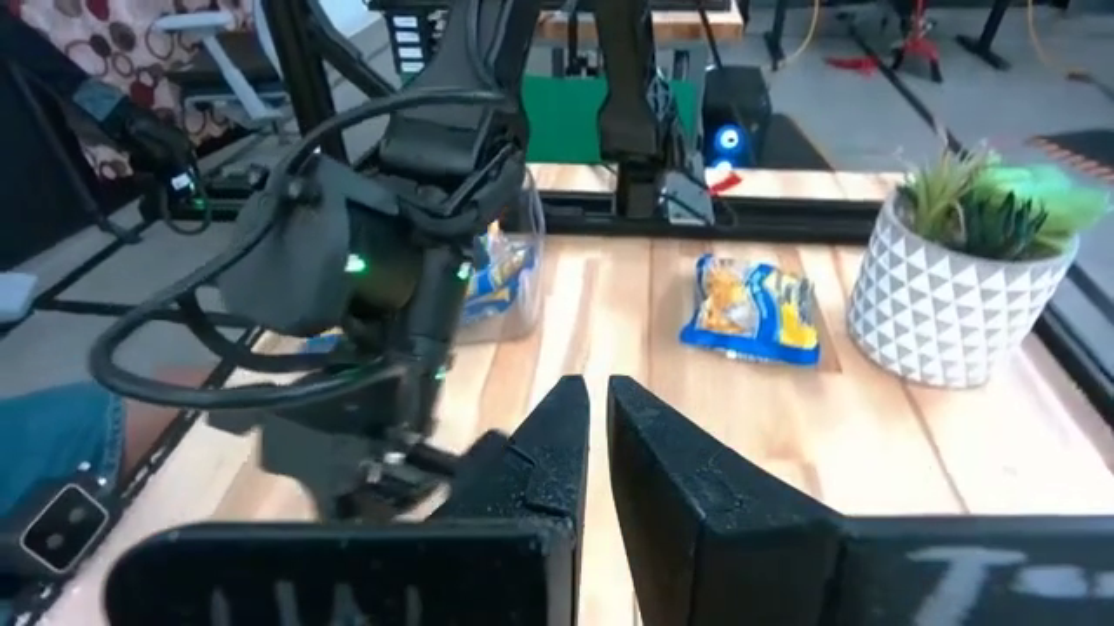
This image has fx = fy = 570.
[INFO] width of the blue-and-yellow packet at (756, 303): 10 cm
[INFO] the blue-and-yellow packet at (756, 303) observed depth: 50 cm
